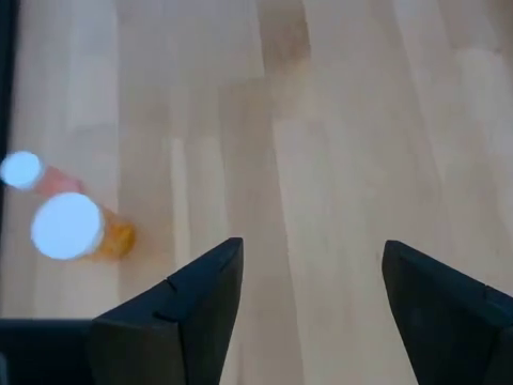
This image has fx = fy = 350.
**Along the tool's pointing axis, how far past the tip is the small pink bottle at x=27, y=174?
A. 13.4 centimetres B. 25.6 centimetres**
A.

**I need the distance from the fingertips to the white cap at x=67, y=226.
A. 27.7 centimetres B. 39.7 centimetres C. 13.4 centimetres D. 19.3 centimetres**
D.

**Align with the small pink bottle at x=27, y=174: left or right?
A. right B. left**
B.

